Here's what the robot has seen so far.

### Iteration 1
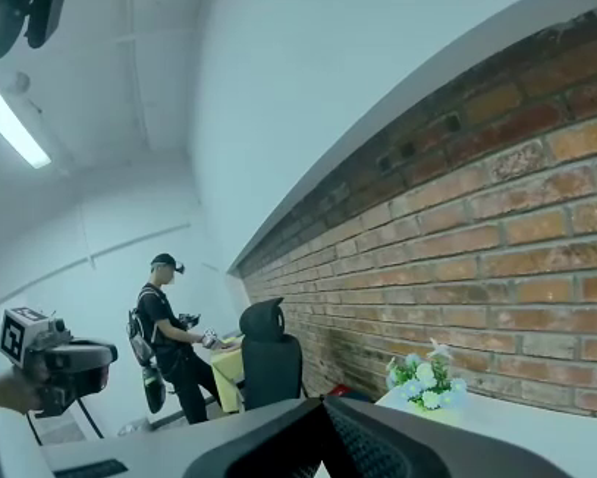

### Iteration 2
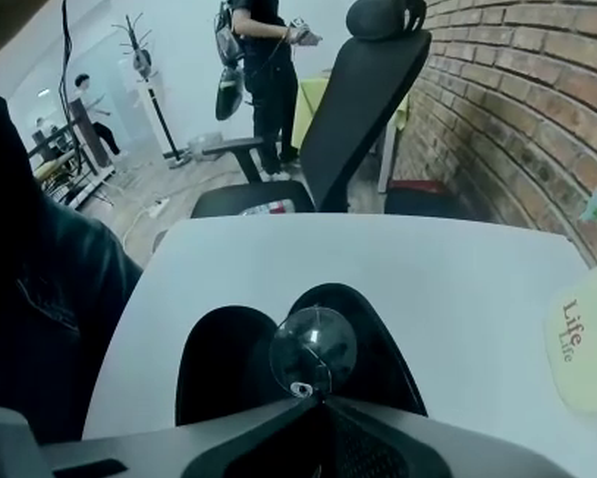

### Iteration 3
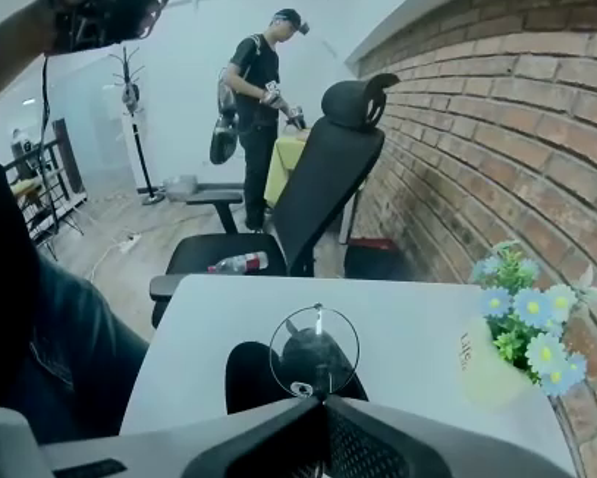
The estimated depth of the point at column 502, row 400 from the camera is 0.17 m.
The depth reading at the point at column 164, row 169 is 2.51 m.
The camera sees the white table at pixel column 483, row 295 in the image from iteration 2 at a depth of 0.17 m.
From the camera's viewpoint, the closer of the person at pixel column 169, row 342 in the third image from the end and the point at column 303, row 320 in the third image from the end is the point at column 303, row 320 in the third image from the end.
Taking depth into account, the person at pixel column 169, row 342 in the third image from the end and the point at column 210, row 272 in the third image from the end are 1.16 m apart.
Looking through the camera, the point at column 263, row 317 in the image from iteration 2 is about 0.16 m away.
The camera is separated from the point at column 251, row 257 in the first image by 1.91 m.
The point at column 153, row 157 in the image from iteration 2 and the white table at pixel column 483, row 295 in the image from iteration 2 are 3.50 m apart.
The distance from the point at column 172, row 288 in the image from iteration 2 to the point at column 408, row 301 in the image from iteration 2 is 0.23 m.
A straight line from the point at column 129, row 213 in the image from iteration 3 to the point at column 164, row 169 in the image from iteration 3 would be 0.67 m long.
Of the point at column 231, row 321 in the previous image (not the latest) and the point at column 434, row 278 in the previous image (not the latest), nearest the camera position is the point at column 231, row 321 in the previous image (not the latest).
